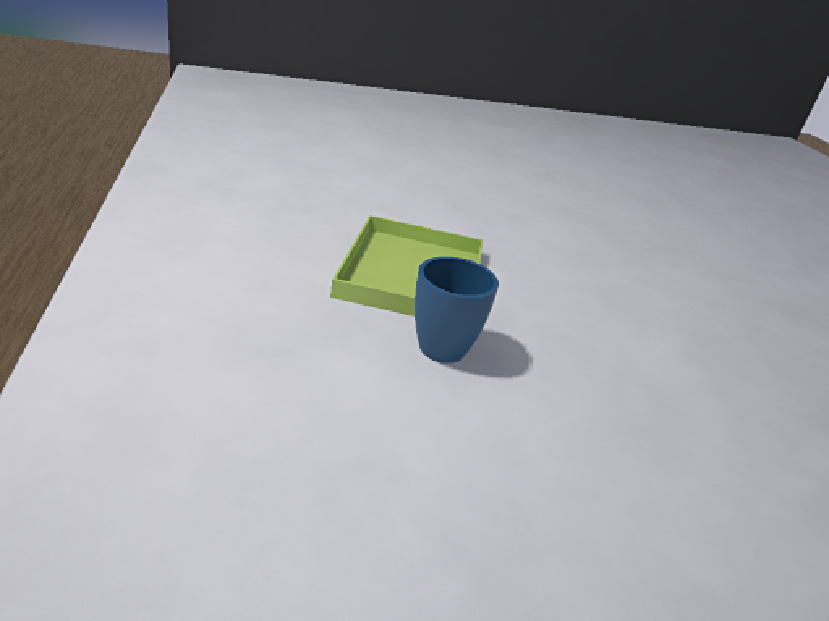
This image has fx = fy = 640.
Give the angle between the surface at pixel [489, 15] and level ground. 90 degrees.
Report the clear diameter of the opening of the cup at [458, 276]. 40 mm.
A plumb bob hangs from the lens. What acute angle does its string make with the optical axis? 58 degrees.
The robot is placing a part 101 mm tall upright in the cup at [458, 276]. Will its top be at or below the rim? No.
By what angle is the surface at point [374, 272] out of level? 0 degrees.
